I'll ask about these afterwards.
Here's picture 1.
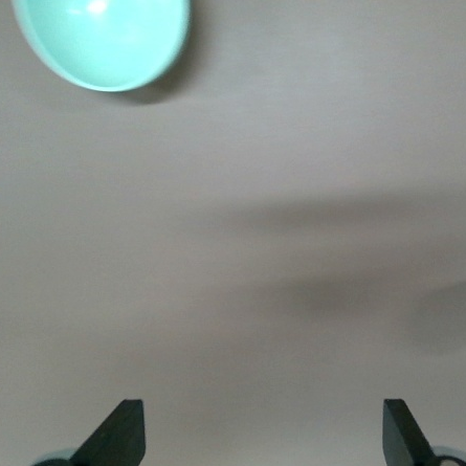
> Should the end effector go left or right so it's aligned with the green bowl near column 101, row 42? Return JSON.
{"answer": "left"}
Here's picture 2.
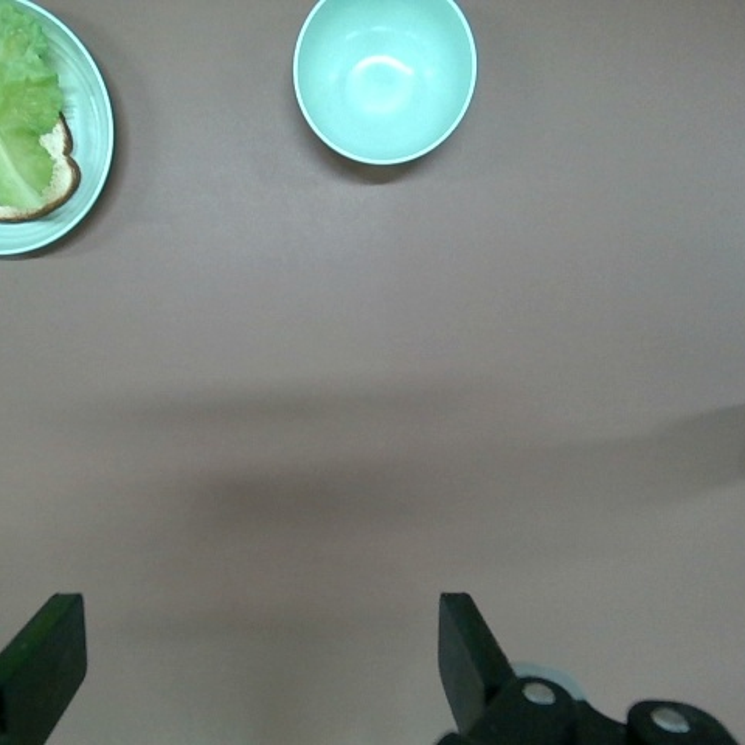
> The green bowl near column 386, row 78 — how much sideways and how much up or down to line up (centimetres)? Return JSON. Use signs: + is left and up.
{"left_cm": -7.8, "up_cm": 27.6}
